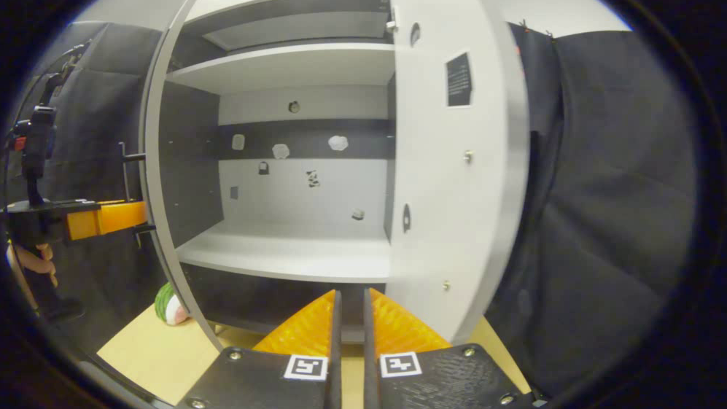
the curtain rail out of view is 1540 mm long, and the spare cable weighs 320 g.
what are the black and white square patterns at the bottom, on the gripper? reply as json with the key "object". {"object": "fiducial markers"}
Let me know the depth of the point at (370, 246). I need it in cm. 49.2 centimetres.
Could you estimate how far the point at (330, 163) is from the camera, in cm? 58.5 centimetres.
Is the green watermelon-like toy at (170, 305) or the point at (531, 92) the nearer one? The green watermelon-like toy at (170, 305).
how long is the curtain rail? the curtain rail is 1540 mm long.
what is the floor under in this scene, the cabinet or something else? the floor is under the cabinet.
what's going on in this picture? a gripper with orange fingers is facing an open grey and white cabinet that has dark fabric hanging on both sides.
between the point at (455, 196) and the point at (265, 254) which is further from camera The point at (265, 254).
